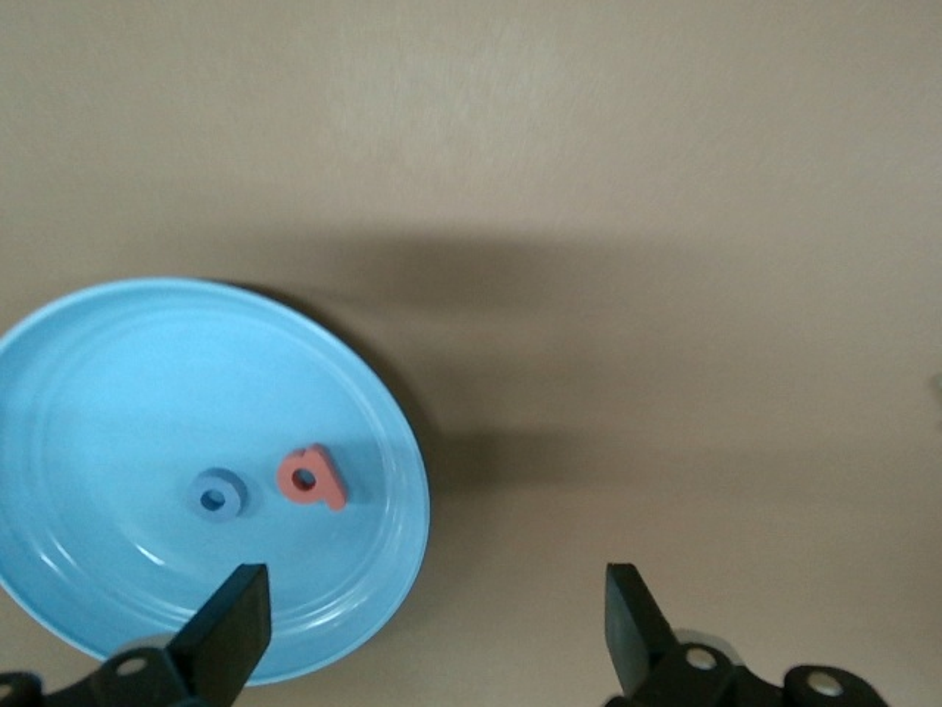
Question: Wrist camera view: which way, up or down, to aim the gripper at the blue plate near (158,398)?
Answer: up

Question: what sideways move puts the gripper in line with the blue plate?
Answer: 12.8 cm to the left

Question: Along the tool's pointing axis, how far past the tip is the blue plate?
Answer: roughly 8.6 cm

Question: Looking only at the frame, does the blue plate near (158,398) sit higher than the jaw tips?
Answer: yes

